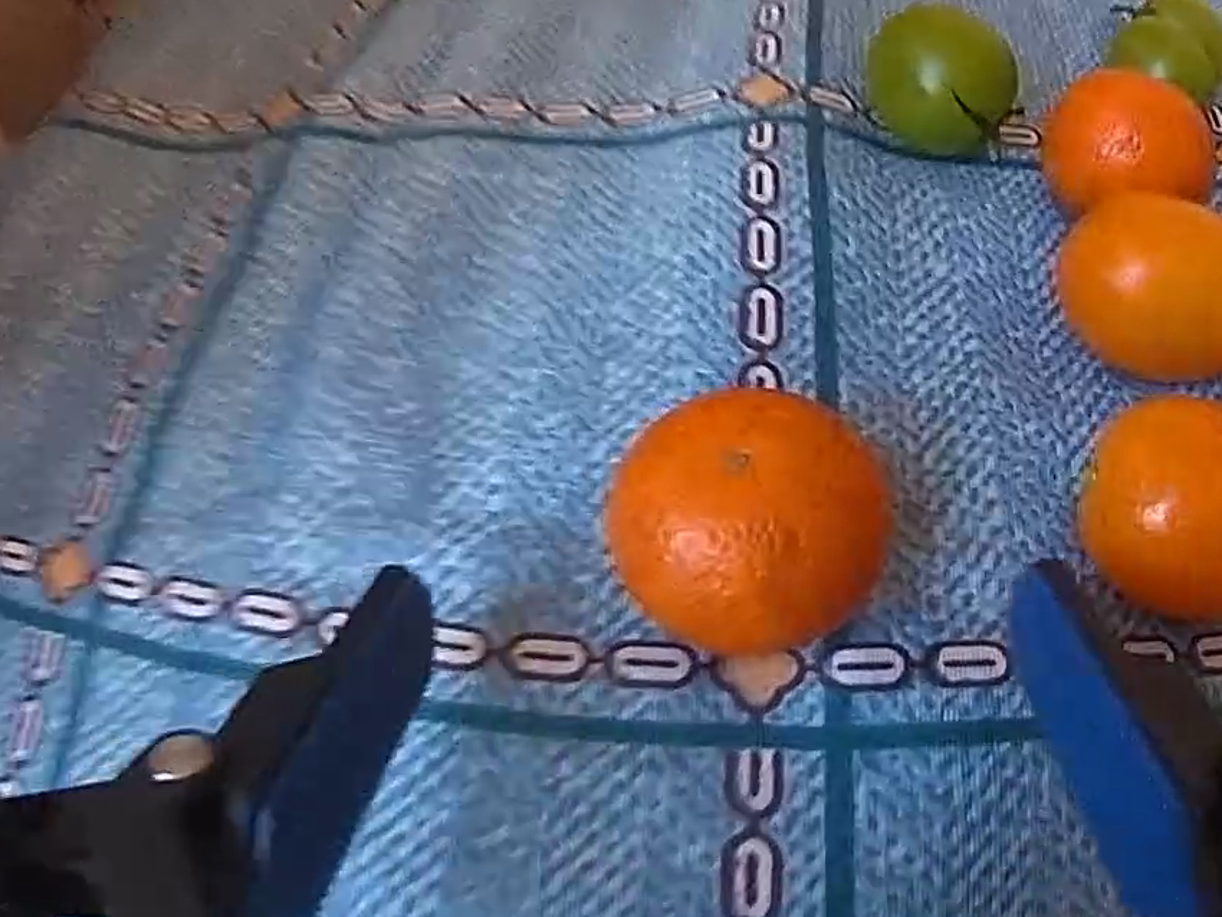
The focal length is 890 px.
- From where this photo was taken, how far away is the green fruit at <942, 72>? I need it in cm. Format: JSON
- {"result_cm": 18.0}
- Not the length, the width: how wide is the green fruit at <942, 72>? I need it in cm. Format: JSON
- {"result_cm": 3.4}
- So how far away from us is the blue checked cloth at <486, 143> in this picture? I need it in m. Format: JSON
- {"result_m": 0.199}
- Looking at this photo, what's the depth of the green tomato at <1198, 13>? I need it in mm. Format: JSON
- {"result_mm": 208}
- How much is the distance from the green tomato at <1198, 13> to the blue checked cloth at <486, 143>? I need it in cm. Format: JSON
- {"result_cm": 19.3}
